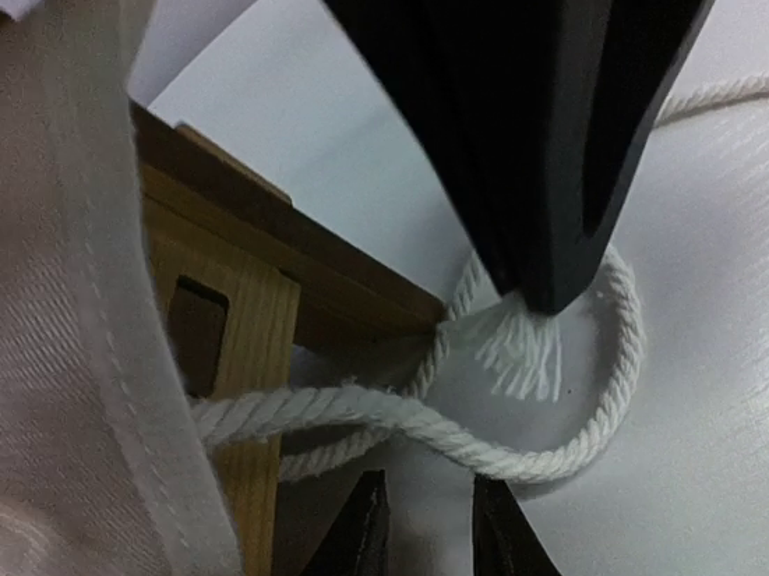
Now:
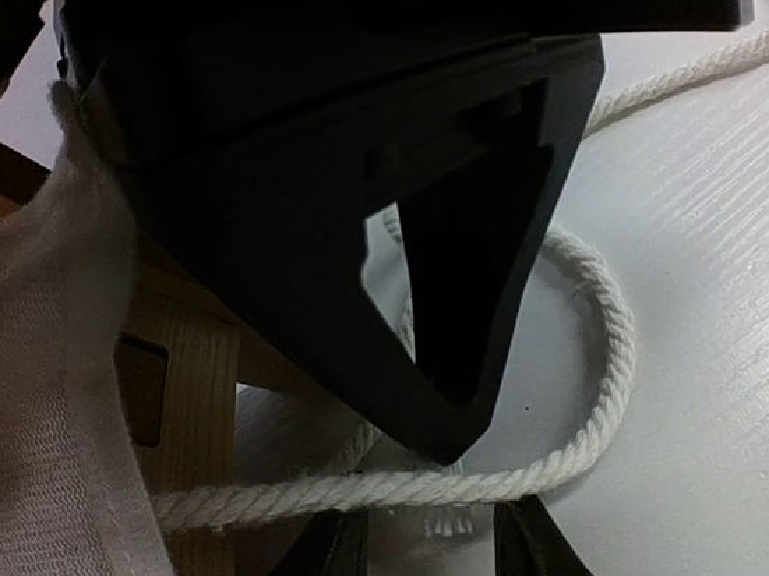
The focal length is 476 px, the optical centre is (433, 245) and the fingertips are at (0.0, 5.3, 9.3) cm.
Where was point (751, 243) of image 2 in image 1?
out of view
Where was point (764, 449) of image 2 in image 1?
out of view
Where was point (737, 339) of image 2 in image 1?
out of view
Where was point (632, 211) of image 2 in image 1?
[691, 211]
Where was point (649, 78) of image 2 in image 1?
[724, 81]
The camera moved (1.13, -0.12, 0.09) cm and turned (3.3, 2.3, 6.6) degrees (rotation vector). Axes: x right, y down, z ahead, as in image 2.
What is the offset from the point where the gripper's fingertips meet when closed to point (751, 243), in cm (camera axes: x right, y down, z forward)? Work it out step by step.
In image 1: out of view, so can't triangulate
Depth ~ 9.7 cm
Right of the camera ~ 7.6 cm
Down from the camera ~ -0.1 cm
Offset = (right, down, depth) - fingertips = (7.6, -0.1, 9.7) - (0.0, 5.3, 9.3) = (7.6, -5.4, 0.4) cm
Is that point where the fingertips would close? no
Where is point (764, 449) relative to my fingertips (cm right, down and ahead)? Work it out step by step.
In image 1: out of view, so can't triangulate
Depth ~ 7.8 cm
Right of the camera ~ 7.1 cm
Down from the camera ~ 4.3 cm
Offset = (right, down, depth) - fingertips = (7.1, 4.3, 7.8) - (0.0, 5.3, 9.3) = (7.1, -1.0, -1.5) cm
Is that point where the fingertips would close? no
